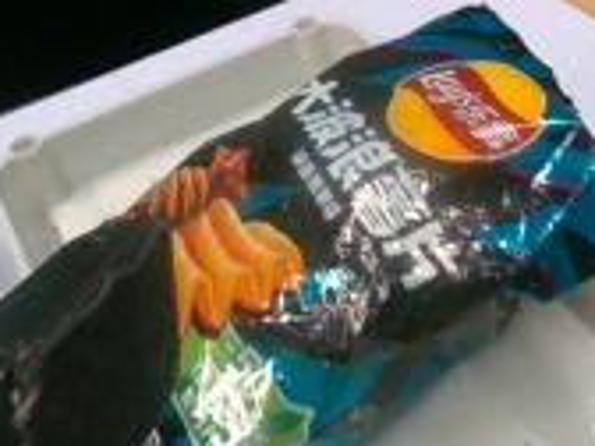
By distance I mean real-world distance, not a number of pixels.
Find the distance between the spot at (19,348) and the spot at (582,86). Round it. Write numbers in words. Forty centimetres
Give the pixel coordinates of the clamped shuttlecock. Can't see any clamped shuttlecock
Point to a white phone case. White phone case not found
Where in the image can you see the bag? (391,235)
